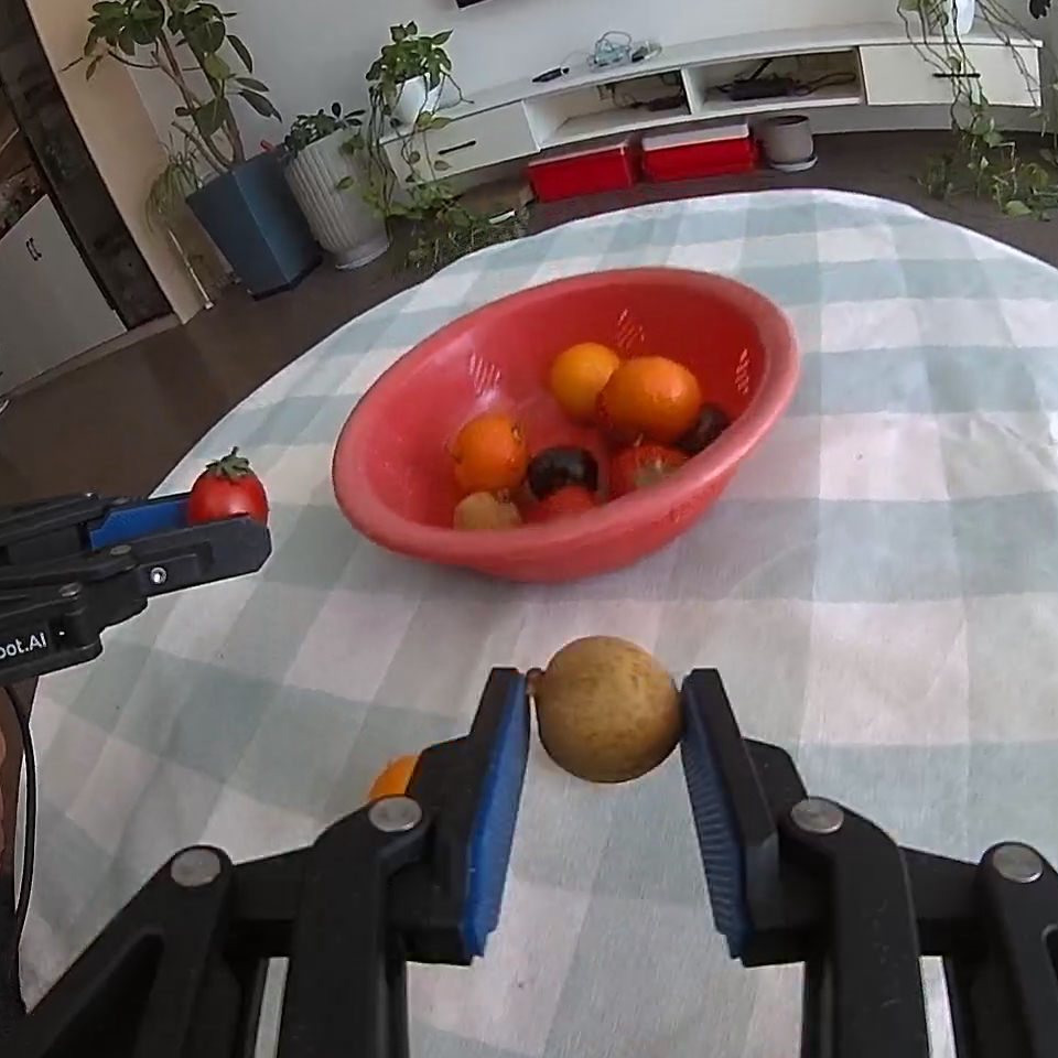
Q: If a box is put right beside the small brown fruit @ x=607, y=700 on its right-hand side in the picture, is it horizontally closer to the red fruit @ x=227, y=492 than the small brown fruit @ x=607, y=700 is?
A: no
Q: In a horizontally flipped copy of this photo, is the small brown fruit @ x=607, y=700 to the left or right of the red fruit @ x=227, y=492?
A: left
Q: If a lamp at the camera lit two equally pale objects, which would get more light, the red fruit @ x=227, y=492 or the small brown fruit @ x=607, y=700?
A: the small brown fruit
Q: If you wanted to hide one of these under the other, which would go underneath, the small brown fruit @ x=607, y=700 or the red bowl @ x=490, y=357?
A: the small brown fruit
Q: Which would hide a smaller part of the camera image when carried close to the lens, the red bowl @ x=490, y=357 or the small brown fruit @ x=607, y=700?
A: the small brown fruit
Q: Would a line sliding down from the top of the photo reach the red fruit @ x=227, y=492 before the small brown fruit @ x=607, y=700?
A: yes
